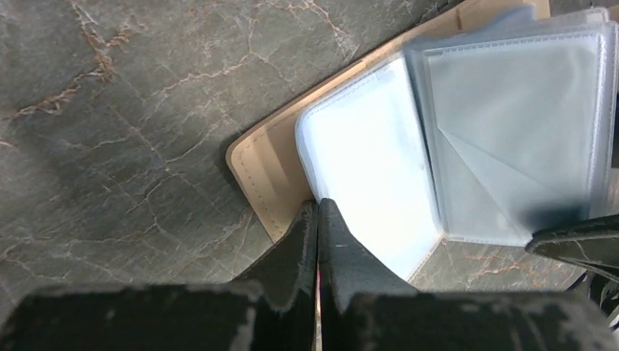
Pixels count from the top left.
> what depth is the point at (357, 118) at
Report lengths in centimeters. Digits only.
14.4
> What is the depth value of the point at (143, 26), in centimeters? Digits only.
10.5
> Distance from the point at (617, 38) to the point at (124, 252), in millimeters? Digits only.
160
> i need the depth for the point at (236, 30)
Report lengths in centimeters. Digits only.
11.8
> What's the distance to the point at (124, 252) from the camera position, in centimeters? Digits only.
12.5
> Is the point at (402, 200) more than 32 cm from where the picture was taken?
No.
